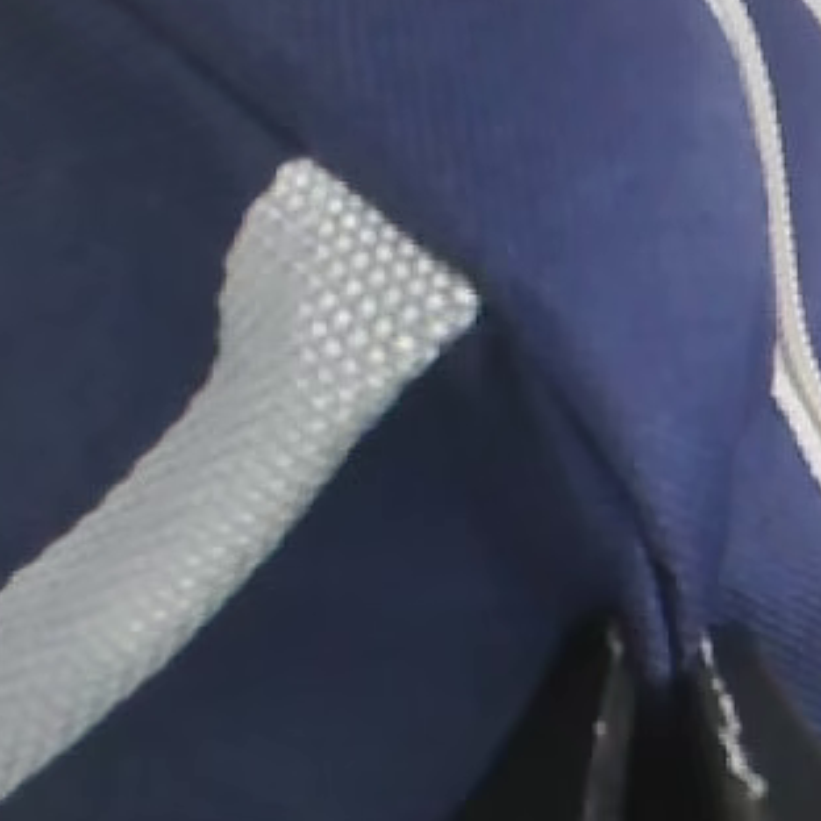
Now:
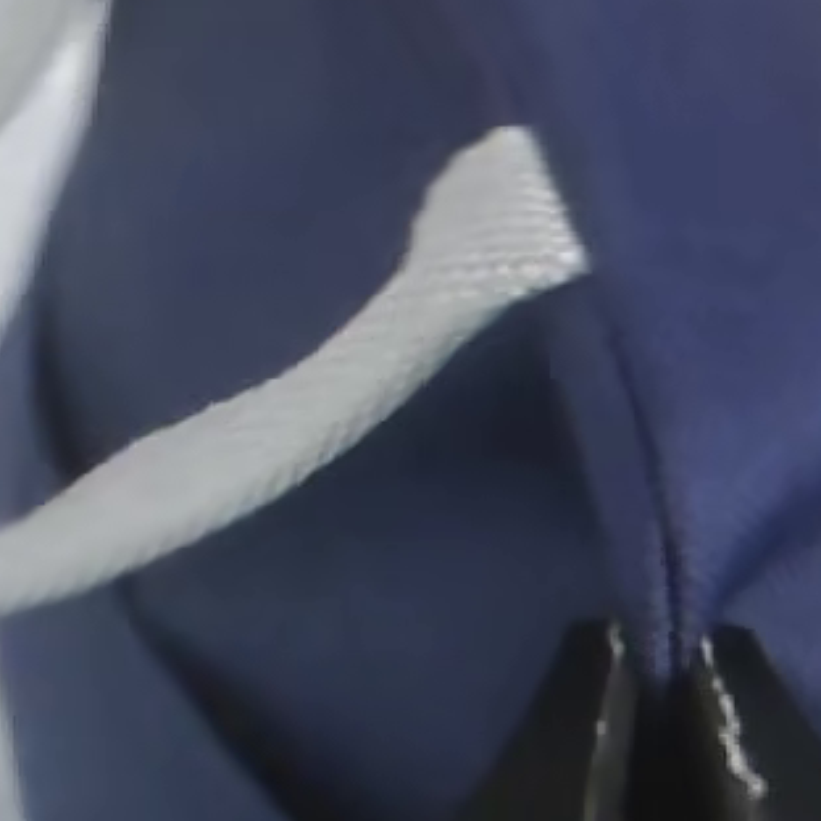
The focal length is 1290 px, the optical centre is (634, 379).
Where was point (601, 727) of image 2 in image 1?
on the gripper
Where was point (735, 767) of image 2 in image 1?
on the gripper
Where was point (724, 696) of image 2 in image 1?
on the gripper
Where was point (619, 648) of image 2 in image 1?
on the gripper
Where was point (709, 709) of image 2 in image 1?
on the gripper
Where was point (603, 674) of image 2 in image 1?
on the gripper
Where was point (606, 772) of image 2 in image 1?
on the gripper
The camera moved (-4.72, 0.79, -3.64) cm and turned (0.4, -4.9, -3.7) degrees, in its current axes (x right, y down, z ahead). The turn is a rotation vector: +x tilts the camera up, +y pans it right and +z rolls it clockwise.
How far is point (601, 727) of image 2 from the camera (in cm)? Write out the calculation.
Same point in image 1: it moves with the camera, so can't triangulate
Depth by eye: about 9.4 cm
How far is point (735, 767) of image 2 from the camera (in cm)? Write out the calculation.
Same point in image 1: it moves with the camera, so can't triangulate
Depth by eye: about 8.9 cm
